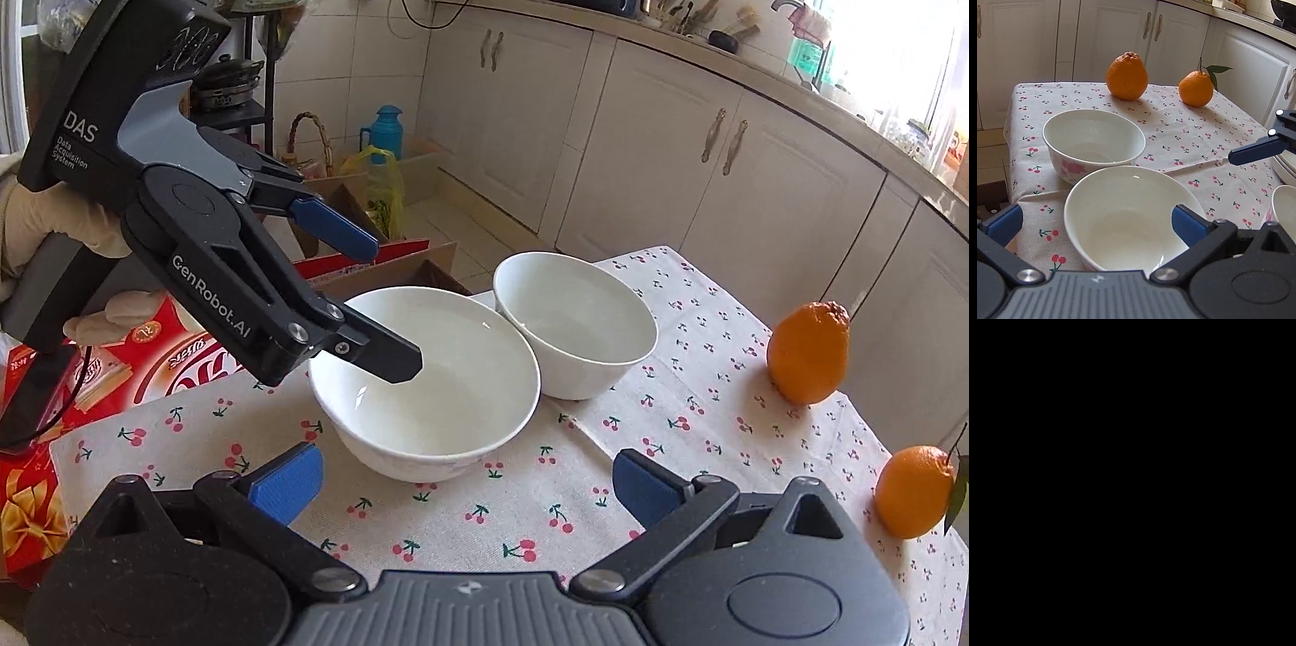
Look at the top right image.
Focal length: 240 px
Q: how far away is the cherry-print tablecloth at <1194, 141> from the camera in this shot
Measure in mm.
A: 393 millimeters
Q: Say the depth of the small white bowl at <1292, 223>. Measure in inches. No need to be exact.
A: 10 inches
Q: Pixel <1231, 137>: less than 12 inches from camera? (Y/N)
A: N
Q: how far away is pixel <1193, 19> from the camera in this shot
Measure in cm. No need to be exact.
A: 110 centimeters
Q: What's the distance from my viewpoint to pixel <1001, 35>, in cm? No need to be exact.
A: 75 centimeters
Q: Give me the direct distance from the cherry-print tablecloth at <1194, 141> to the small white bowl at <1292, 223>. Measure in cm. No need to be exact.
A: 21 centimeters
